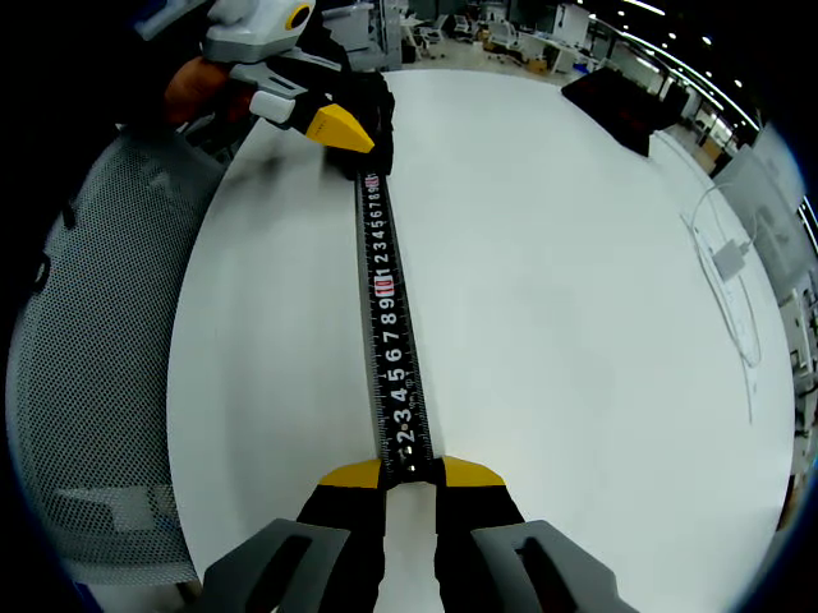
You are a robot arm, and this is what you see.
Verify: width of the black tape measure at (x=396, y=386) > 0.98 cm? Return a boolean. True
